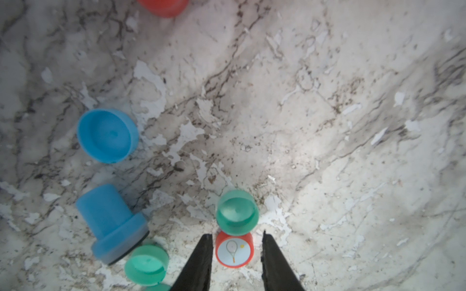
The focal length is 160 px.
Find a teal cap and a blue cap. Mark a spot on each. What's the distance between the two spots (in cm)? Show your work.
Teal cap: pixel (237, 206), depth: about 10.2 cm
Blue cap: pixel (107, 129), depth: about 8.8 cm
Difference in the image plane: about 8.2 cm
Depth difference = 10.2 - 8.8 = 1.4 cm
Distance = sqrt(difference in the image plane^2 + depth difference^2) = sqrt(8.2^2 + 1.4^2) = 8.3 cm
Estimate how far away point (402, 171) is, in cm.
10.7
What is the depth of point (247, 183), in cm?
10.3
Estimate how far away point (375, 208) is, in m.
0.11
